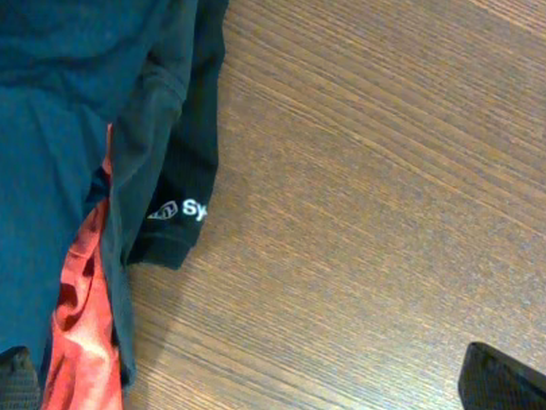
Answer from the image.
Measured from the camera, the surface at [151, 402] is 0.26 metres away.
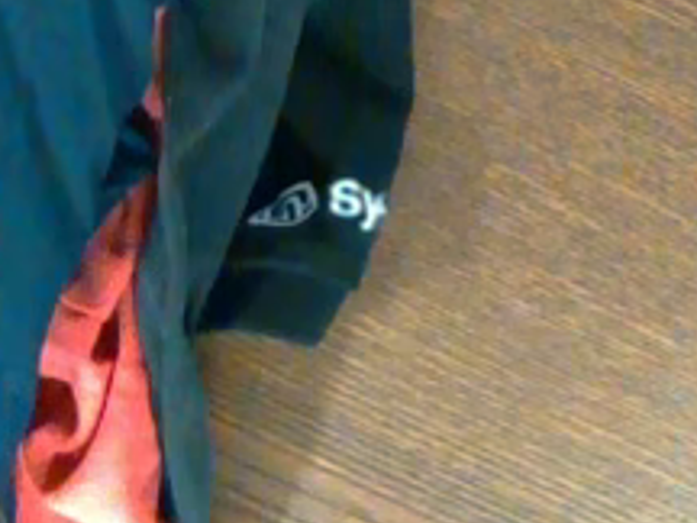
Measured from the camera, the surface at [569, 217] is 0.27 metres away.
